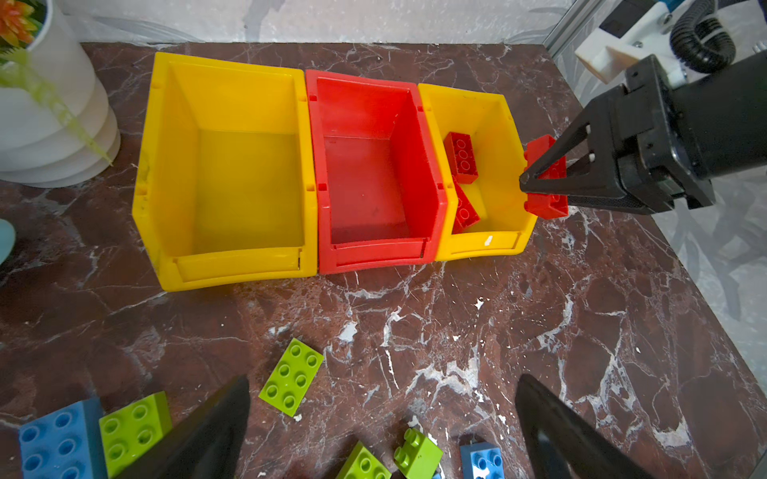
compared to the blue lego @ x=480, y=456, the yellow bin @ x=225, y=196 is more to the left in this shot.
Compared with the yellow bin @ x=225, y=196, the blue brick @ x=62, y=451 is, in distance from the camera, closer.
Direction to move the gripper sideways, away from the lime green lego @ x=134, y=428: right.
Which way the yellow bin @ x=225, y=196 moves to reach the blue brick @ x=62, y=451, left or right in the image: left.
